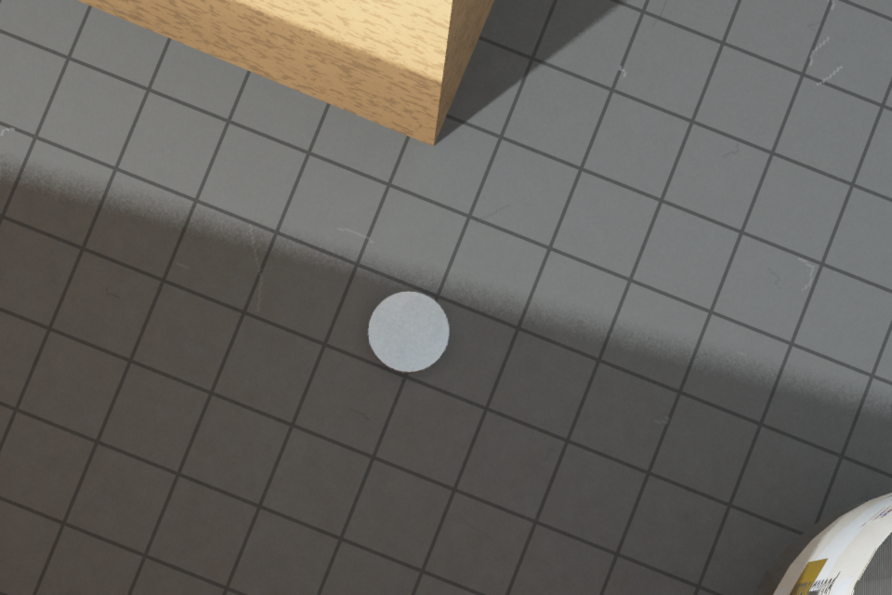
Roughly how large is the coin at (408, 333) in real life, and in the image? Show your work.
True span ~ 1.9 cm
Edge pixels: (408, 291), (408, 373)
Apparent span = 373 - 291 = 82 px
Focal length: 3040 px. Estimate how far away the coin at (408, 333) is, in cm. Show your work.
Distance from the camera = focal length * true span / apparent span = 3040 * 1.9 / 82 = 70.4 cm
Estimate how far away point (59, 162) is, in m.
0.715
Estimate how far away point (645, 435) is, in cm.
71.1
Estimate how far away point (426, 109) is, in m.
0.675
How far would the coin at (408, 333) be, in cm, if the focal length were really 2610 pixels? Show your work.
Distance from the camera = focal length * true span / apparent span = 2610 * 1.9 / 82 = 60.5 cm
